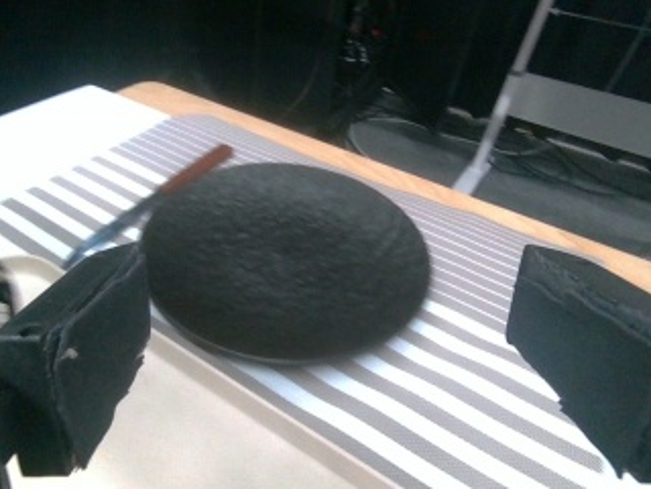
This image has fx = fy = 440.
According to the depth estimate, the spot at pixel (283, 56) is 5 feet from the camera.
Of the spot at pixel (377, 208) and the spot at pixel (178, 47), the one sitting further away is the spot at pixel (178, 47).
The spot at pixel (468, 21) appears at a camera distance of 5 feet.
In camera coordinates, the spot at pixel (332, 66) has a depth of 5 feet.
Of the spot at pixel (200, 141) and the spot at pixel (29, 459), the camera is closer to the spot at pixel (29, 459).
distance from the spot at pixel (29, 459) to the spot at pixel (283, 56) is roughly 5 feet
